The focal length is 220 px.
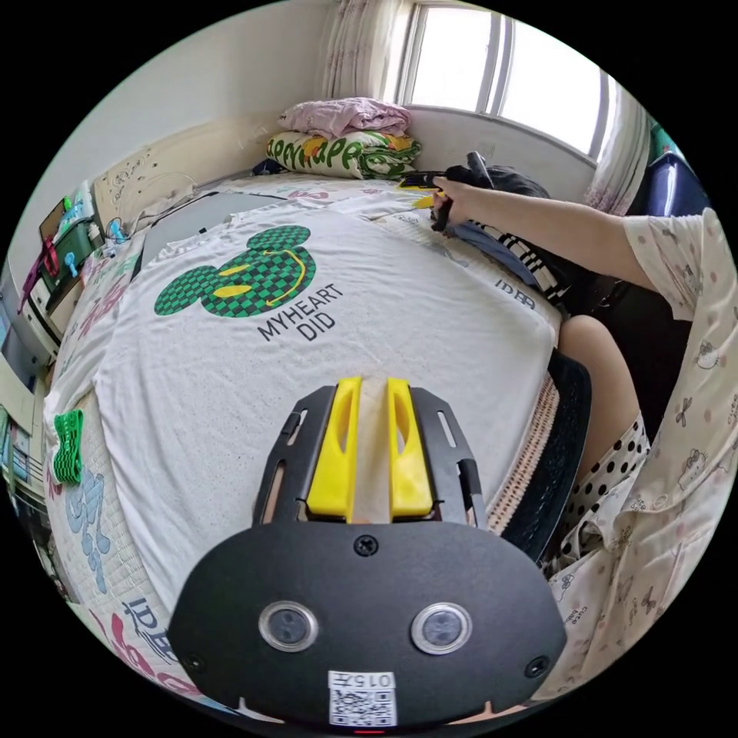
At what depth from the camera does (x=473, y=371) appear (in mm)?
283

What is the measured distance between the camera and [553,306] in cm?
48.4

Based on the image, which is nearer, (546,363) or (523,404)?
(523,404)

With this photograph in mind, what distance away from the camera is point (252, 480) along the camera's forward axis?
0.624 feet

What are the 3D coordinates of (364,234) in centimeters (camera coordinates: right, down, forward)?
(-1.5, -35.3, 47.3)

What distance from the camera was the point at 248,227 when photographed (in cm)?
48.9

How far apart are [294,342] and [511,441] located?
1.047 ft

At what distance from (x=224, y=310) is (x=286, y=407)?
0.740 ft

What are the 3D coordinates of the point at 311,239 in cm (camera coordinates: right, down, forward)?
(-14.1, -32.7, 44.5)

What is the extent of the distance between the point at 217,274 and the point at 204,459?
1.269 ft

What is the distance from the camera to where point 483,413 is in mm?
248

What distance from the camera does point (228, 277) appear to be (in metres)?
0.358

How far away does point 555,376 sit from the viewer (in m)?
0.326

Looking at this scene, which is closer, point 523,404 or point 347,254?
point 523,404

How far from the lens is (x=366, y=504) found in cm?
18.5

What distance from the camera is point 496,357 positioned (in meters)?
0.303

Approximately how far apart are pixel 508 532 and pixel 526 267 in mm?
649

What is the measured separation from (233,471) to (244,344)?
176mm

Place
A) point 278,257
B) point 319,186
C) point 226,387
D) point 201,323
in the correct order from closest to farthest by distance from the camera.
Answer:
point 226,387, point 201,323, point 278,257, point 319,186

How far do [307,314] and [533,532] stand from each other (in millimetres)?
424

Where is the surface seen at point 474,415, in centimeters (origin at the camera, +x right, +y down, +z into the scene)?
(12.7, 4.8, 24.5)

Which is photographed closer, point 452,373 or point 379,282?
point 452,373

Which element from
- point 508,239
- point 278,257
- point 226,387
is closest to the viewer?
point 226,387
